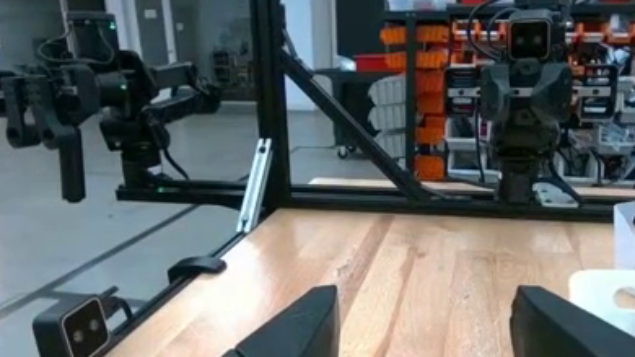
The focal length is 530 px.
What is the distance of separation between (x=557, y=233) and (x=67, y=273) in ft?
9.00

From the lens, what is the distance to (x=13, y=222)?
3647mm

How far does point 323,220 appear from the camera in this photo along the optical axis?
0.76 meters

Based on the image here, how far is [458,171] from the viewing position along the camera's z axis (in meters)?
2.55

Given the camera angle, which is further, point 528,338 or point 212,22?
point 212,22

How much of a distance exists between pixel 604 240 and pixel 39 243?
131.50 inches

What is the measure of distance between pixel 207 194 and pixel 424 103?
2.20 meters

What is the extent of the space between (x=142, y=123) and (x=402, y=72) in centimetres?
232.0

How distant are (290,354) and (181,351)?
1.328 feet

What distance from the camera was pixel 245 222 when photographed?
73.4 centimetres

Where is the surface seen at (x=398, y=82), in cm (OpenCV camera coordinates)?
(46.6, -54.3, 299.9)

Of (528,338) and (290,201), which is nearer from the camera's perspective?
(528,338)

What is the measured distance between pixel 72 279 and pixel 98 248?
0.41 meters

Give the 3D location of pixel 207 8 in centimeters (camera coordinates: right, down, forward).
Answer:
(-102.8, -160.7, 526.6)

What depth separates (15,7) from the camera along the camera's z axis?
5432mm

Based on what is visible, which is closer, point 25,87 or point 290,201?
point 25,87

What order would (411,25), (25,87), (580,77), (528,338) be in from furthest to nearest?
(411,25) → (25,87) → (580,77) → (528,338)

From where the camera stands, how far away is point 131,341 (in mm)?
463

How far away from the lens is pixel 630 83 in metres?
2.13

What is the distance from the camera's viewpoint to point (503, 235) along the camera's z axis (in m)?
0.66

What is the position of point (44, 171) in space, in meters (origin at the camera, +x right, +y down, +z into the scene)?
(-2.329, -0.045, 4.788)

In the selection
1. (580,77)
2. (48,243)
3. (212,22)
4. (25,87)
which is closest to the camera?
(580,77)

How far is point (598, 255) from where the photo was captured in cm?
58.6
